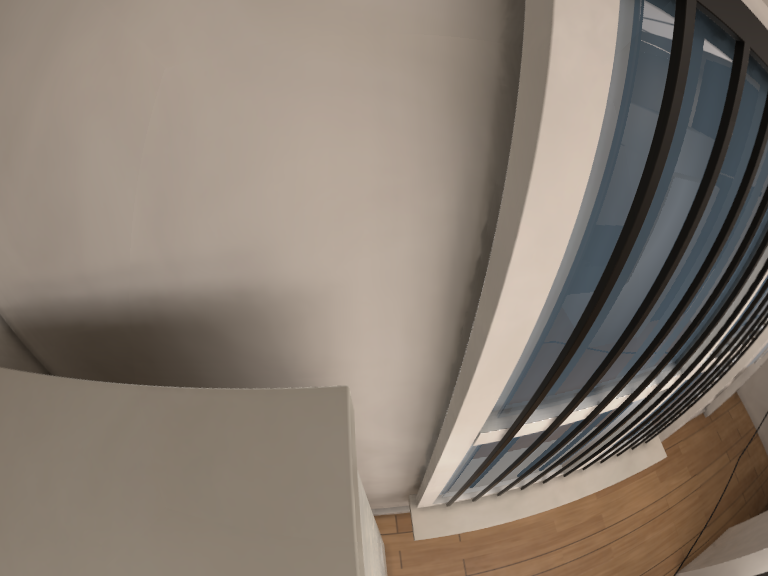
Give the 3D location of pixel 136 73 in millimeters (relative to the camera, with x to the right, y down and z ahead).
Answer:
(-282, -244, 234)

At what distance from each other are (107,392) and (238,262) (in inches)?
10.42

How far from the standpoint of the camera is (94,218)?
0.34 meters

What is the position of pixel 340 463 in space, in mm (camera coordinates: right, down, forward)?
(-27, 108, 179)

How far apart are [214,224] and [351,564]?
40.4cm

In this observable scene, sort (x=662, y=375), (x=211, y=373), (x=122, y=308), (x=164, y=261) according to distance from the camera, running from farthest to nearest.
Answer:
(x=662, y=375), (x=211, y=373), (x=122, y=308), (x=164, y=261)

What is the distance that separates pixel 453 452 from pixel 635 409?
631mm

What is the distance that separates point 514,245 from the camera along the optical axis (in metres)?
0.31

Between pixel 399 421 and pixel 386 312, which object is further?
pixel 399 421

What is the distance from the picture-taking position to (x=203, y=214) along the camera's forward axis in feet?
1.22

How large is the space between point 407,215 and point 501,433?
0.55m

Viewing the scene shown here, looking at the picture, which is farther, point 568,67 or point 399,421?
point 399,421

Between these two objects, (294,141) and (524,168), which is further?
(294,141)

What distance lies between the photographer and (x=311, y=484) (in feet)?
0.55

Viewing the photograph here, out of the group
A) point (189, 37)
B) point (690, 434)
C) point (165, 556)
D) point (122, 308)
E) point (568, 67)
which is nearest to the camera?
point (165, 556)

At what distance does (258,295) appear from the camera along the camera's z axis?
475mm

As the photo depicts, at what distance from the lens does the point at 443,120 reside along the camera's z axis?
0.33m

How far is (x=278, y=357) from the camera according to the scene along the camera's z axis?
58.3 centimetres

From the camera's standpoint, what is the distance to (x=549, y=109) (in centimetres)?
21.6

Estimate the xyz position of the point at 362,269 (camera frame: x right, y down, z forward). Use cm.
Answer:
(-3.1, -2.6, 46.1)

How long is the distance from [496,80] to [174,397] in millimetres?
438

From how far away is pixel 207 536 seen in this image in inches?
5.29

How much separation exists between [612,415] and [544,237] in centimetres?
78.9
